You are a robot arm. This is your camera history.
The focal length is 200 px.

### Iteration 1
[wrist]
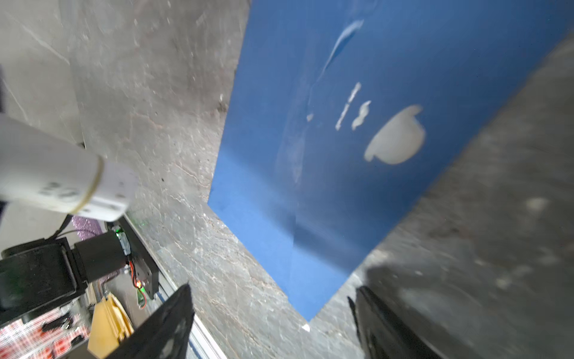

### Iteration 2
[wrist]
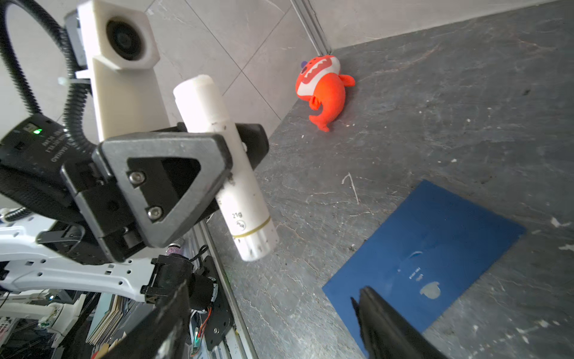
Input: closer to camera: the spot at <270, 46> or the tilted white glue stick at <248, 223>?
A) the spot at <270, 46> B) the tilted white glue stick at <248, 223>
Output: B
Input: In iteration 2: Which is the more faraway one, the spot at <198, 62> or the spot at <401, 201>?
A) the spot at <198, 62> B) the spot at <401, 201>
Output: A
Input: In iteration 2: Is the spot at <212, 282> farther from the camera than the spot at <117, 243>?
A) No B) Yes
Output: B
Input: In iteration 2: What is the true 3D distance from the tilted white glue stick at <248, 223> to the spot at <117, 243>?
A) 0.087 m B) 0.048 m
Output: A
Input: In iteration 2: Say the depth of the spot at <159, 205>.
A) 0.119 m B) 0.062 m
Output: A
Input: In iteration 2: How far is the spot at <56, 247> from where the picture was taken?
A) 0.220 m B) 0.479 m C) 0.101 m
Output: A
